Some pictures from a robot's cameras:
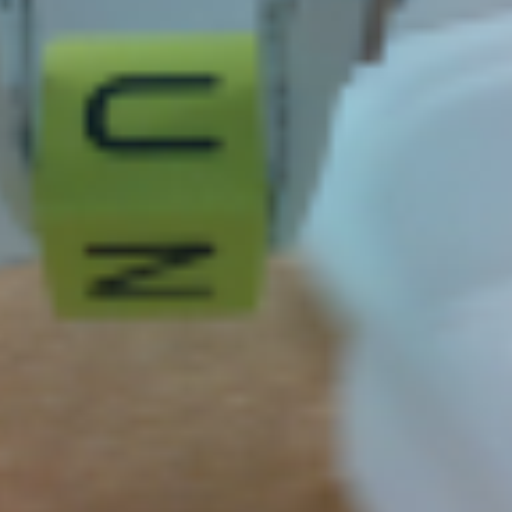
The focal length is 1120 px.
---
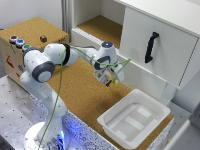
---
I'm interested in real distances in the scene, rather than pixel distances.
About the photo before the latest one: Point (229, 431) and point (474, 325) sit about 0.094 m from each other.
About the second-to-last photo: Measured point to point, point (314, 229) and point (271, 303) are 0.114 m apart.
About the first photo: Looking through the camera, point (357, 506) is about 0.329 m away.
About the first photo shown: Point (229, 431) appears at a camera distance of 0.348 m.
